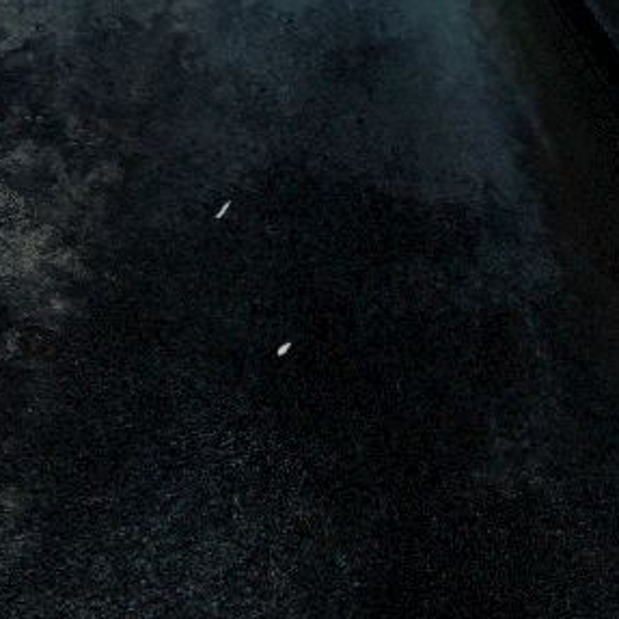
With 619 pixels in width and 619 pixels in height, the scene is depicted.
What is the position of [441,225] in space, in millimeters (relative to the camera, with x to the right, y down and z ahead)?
(1032, -655, 5212)

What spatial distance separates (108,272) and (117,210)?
0.55 meters

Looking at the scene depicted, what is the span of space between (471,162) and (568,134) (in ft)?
5.94

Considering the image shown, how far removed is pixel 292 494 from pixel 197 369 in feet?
2.74

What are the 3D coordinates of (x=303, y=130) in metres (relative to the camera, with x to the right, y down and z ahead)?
(-0.02, -1.47, 5.65)

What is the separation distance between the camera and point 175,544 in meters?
3.06

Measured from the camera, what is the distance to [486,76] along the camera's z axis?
759cm

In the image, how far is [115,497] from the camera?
10.4ft

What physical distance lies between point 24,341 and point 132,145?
6.00 ft

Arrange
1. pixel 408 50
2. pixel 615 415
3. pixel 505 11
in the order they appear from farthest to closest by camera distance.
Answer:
pixel 505 11, pixel 408 50, pixel 615 415

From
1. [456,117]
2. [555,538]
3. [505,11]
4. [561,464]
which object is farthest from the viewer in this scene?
[505,11]

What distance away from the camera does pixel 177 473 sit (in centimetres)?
329

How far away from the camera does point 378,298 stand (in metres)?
4.44

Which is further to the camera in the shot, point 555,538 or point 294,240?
point 294,240

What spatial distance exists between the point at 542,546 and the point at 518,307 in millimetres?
1825

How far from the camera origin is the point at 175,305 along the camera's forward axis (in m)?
4.00

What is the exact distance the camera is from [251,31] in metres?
6.68

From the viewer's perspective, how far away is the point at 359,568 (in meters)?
3.15

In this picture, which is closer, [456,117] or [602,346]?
[602,346]

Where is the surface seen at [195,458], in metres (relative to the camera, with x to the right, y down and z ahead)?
(-0.49, 0.67, 3.36)

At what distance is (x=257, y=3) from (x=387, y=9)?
181 centimetres

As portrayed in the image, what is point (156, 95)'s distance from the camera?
5.43m

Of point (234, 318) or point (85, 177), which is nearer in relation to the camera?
point (234, 318)
